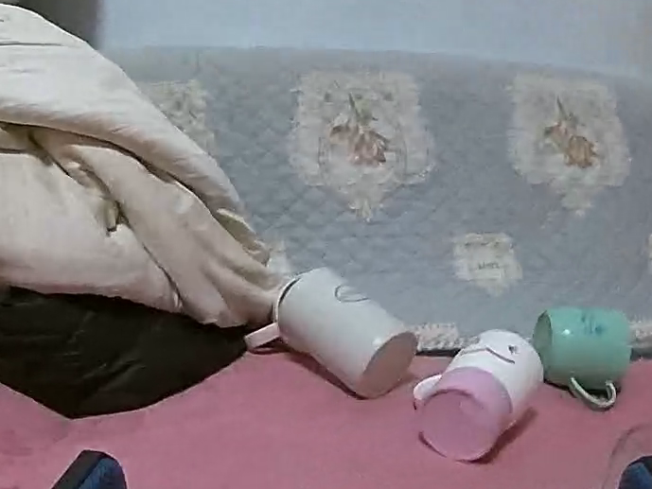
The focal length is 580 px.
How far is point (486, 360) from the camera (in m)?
0.444
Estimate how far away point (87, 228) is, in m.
0.423
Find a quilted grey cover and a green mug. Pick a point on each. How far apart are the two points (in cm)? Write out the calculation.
Quilted grey cover: at (478, 197), depth: about 75.3 cm
Green mug: at (584, 345), depth: about 56.3 cm
Difference across the image: about 19.4 cm
Depth difference = 75.3 - 56.3 = 19.0 cm
Distance = sqrt(difference across the image^2 + depth difference^2) = sqrt(19.4^2 + 19.0^2) = 27.2 cm
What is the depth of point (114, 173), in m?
0.465
